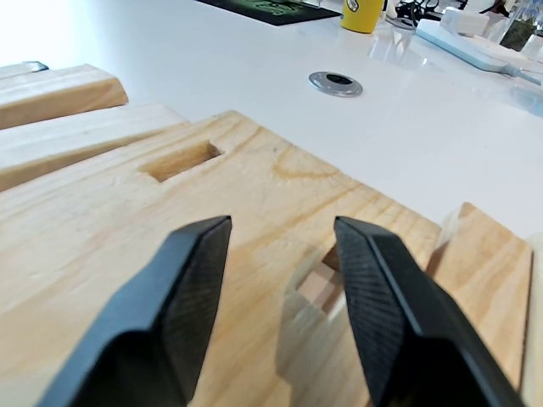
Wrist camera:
depth of the point at [506, 311]
Report lengths in centimetres. A rough figure will do. Write numbers in words. Eleven centimetres.
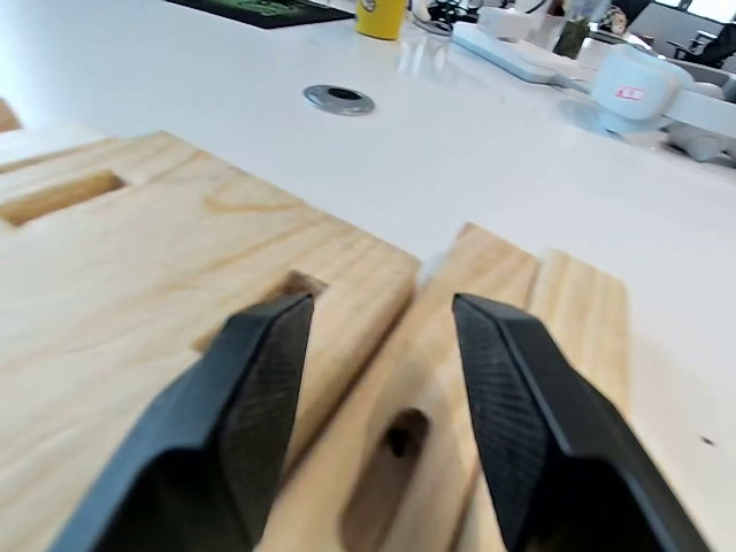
depth of the point at [235, 231]
Report lengths in centimetres. A rough figure will do. Write numbers in words. Twelve centimetres.
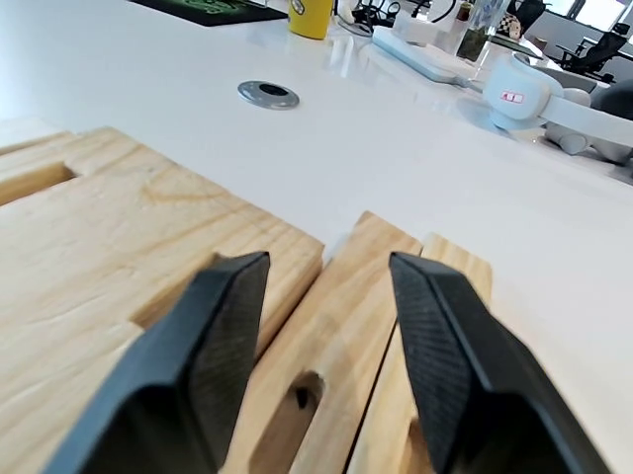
depth of the point at [206, 304]
Report lengths in centimetres. A rough figure will do. Write numbers in words. Seven centimetres.
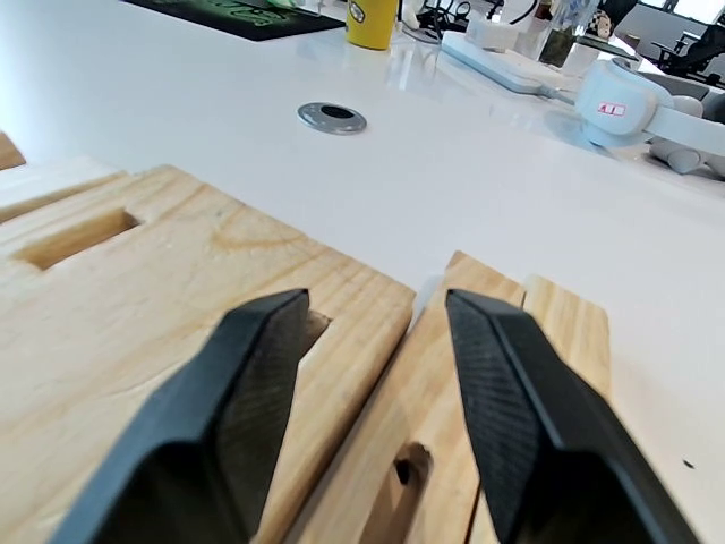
depth of the point at [441, 408]
Report lengths in centimetres. A rough figure will do. Write numbers in words. Ten centimetres.
